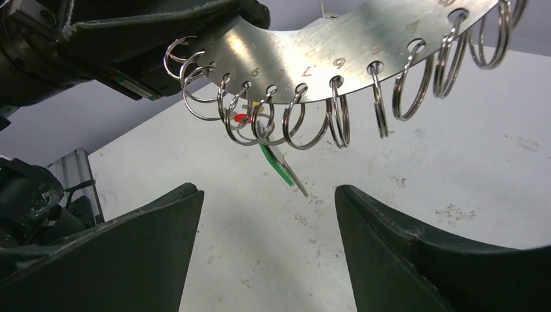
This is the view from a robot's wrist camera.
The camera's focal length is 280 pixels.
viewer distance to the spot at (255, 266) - 0.326m
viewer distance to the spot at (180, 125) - 0.598m
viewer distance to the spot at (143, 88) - 0.159m
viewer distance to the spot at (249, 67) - 0.103m
